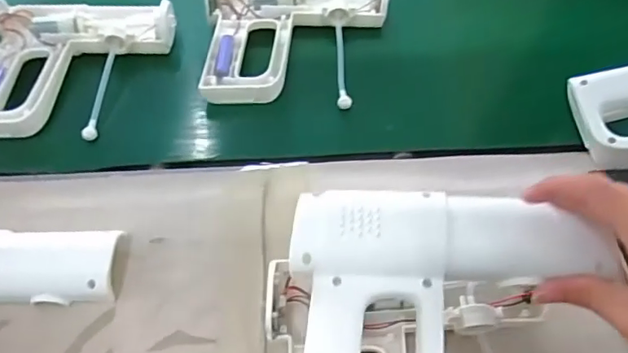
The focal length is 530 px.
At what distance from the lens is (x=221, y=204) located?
0.488 metres

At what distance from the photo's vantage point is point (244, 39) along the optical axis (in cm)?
59.6

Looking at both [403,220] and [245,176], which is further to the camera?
[245,176]

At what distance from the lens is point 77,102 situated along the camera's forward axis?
22.59 inches

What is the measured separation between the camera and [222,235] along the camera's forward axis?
0.471 m

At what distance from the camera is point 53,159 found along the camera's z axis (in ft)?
1.813

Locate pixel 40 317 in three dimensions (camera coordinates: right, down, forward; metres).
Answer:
(-0.225, 0.116, 0.429)

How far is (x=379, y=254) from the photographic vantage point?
0.349 metres

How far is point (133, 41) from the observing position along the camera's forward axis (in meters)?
0.595

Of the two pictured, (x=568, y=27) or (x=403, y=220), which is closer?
(x=403, y=220)

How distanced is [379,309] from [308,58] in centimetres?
31.5

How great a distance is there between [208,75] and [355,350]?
0.345 m

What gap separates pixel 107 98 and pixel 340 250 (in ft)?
1.167

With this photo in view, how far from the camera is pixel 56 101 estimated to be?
56.9cm

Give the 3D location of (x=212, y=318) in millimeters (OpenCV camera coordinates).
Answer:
(-83, 116, 433)

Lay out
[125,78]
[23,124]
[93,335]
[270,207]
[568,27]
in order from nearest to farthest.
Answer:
[93,335] < [270,207] < [23,124] < [125,78] < [568,27]

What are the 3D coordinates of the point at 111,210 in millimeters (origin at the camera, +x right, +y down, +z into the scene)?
(-191, 32, 492)

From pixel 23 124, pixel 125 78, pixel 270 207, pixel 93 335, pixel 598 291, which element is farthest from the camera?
pixel 125 78

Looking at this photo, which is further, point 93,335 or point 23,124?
point 23,124

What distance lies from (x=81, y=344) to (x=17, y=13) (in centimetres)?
41.7

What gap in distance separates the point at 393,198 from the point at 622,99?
0.875 feet

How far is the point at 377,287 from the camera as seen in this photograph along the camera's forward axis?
34.9 cm

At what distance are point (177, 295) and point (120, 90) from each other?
0.863ft
